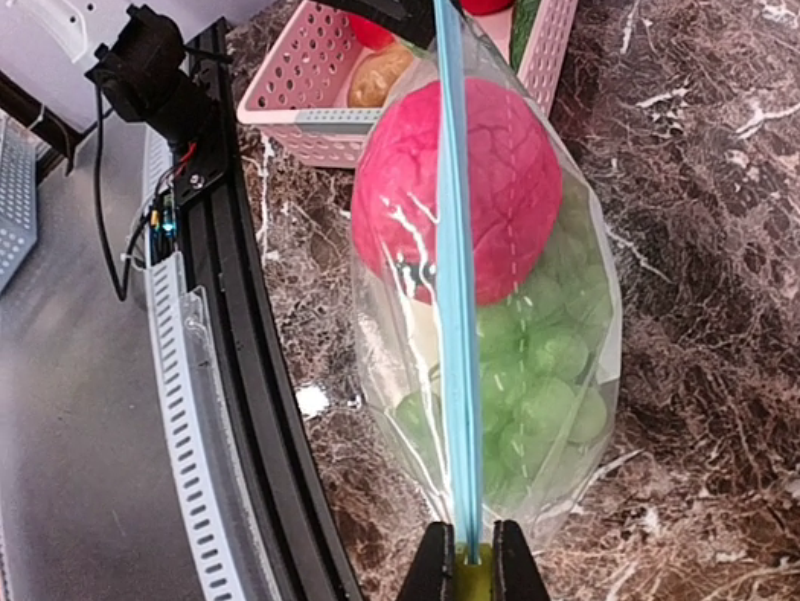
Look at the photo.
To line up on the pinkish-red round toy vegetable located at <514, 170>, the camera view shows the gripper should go up.
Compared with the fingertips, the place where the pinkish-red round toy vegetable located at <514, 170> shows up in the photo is higher.
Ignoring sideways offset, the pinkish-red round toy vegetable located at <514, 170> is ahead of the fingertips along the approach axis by 3 inches.
